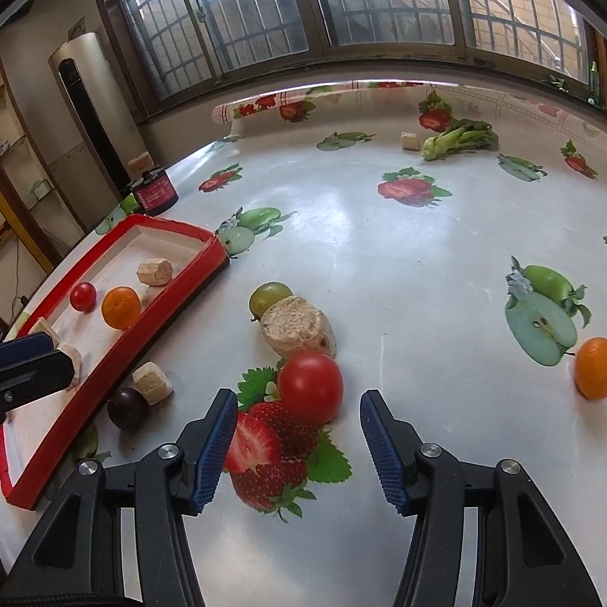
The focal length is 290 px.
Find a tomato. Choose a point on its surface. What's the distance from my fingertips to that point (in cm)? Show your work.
Where the fingertips would meet: pixel (299, 400), depth ≈ 12.9 cm
Tomato: pixel (311, 387), depth ≈ 12.5 cm
Forward = object depth - fingertip depth = 12.5 - 12.9 = -0.4 cm
Right of the fingertips ≈ 0.5 cm
Down from the fingertips ≈ -0.7 cm
Straight-line distance = √(forward² + right² + down²) = √((-0.4)² + 0.5² + (-0.7)²) = 0.9 cm
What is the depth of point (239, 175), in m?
0.363
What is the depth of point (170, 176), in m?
0.422
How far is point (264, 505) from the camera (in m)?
0.118
